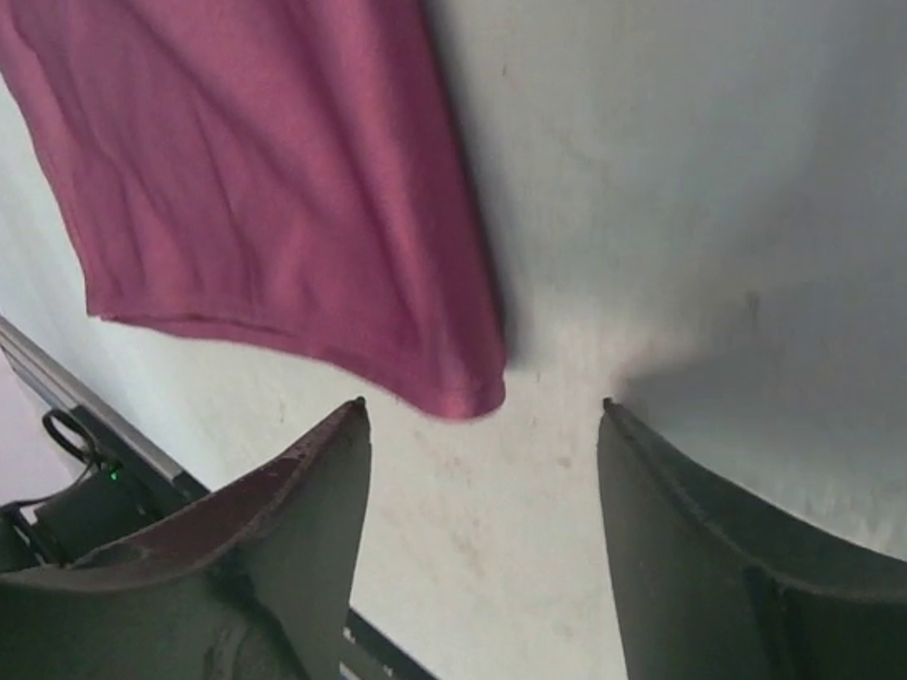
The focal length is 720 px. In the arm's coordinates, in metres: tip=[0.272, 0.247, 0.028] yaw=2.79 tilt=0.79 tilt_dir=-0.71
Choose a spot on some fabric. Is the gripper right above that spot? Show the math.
Fabric: pixel (218, 62)
Where the gripper would land: (539, 374)
Offset right in the image ≈ -0.089 m
Offset up in the image ≈ 0.054 m
Image right, in the arm's axes = (cos(yaw), sin(yaw)) = (cos(2.79), sin(2.79)) = (-0.939, 0.344)
Image up, in the arm's axes = (-sin(yaw), cos(yaw)) = (-0.344, -0.939)
Move = offset right × image right + offset up × image up = -0.089 × (-0.939, 0.344) + 0.054 × (-0.344, -0.939) = (0.065, -0.081) m
New position = tip + move = (0.272, 0.247) + (0.065, -0.081) = (0.337, 0.166) m
Length of the move = √(0.065² + (-0.081)²) = 0.104 m
Lined up (within 0.02 m)? 0.104 ≥ 0.02, so no
